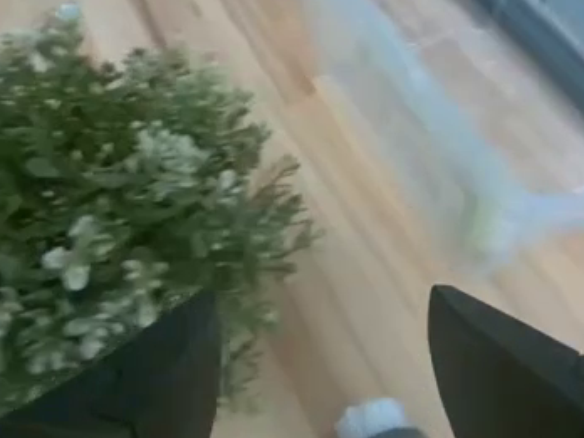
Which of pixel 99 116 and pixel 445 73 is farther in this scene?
pixel 445 73

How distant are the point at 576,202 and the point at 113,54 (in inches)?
15.02

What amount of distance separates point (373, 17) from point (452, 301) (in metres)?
0.194

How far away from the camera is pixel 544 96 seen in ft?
1.329

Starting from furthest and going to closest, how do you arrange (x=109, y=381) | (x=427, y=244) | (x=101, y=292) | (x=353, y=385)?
(x=427, y=244), (x=353, y=385), (x=101, y=292), (x=109, y=381)

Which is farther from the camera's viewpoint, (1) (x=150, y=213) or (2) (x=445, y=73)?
(2) (x=445, y=73)

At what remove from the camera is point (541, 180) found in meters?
0.377

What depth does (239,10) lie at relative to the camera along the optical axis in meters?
0.464

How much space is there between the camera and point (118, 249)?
0.566 feet

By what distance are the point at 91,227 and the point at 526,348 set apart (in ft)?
0.376

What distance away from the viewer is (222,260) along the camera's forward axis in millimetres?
210

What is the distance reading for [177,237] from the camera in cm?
19.9

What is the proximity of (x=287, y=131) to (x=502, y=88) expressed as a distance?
165 millimetres

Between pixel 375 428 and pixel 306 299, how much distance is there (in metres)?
0.095

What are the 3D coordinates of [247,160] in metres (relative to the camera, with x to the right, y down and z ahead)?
(-0.021, -0.027, 0.250)

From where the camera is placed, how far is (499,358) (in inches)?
3.11

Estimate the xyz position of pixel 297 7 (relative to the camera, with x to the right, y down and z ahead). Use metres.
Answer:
(0.005, -0.180, 0.461)

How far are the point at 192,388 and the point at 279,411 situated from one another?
0.267 m

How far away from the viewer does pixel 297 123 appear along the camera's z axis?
0.413 m

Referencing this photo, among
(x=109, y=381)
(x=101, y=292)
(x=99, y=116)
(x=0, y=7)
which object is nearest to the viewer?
(x=109, y=381)

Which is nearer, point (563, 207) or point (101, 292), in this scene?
point (101, 292)

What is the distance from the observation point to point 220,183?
0.207m

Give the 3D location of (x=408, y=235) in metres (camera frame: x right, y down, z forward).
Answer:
(0.078, 0.011, 0.369)
